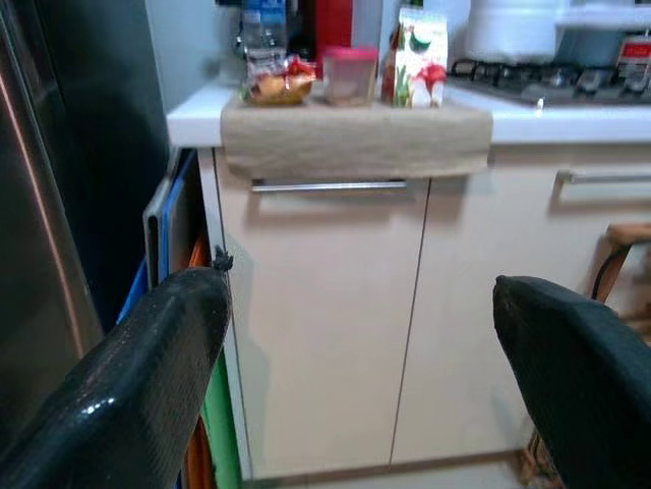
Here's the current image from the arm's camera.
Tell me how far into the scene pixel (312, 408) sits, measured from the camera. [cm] I'd say 77.3 cm.
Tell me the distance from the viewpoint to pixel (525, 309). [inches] It's about 3.4 in away.
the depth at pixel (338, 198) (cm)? I'd estimate 57.3 cm.
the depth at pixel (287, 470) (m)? Looks like 0.862 m.
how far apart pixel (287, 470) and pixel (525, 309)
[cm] I get 90.8 cm.
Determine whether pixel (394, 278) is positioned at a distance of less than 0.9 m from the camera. Yes
